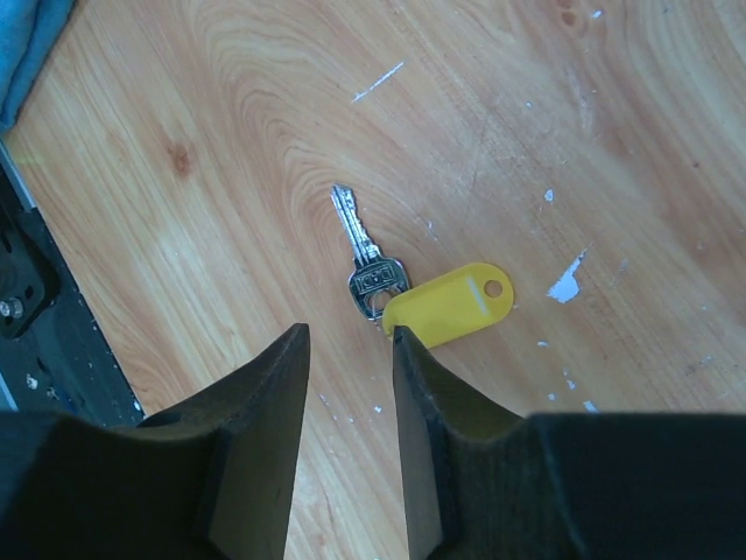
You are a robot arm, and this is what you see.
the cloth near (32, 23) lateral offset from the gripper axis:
Left 0.161m
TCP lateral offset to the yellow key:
Right 0.038m
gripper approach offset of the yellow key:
0.012m
